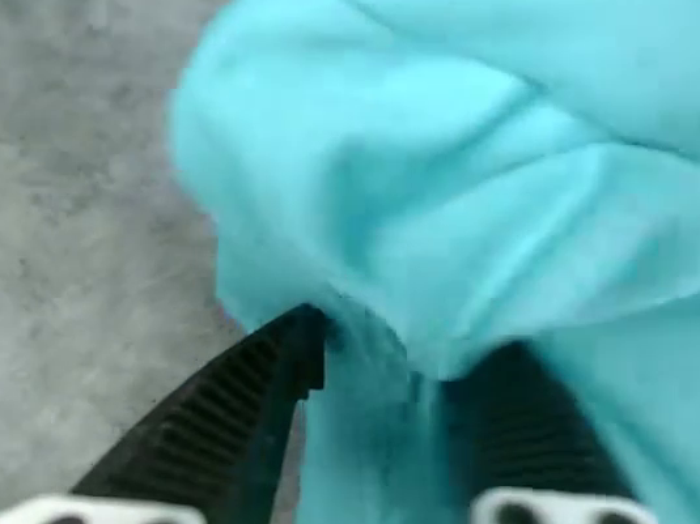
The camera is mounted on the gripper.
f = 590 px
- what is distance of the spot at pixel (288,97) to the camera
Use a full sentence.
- The camera sees the spot at pixel (288,97) at a depth of 110 millimeters.
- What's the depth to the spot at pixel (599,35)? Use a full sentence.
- The camera's distance to the spot at pixel (599,35) comes out to 101 millimeters.
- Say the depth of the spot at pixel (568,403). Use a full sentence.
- In camera coordinates, the spot at pixel (568,403) has a depth of 100 millimeters.
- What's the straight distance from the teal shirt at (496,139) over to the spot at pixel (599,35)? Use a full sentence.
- The Euclidean distance from the teal shirt at (496,139) to the spot at pixel (599,35) measures 24 millimeters.
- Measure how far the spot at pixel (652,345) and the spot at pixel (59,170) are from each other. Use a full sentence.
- A string stretched from the spot at pixel (652,345) to the spot at pixel (59,170) would measure 121 millimeters.
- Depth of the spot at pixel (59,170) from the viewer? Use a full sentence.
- Measured from the camera, the spot at pixel (59,170) is 116 millimeters away.
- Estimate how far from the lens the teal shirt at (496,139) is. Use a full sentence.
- Measured from the camera, the teal shirt at (496,139) is 109 millimeters away.
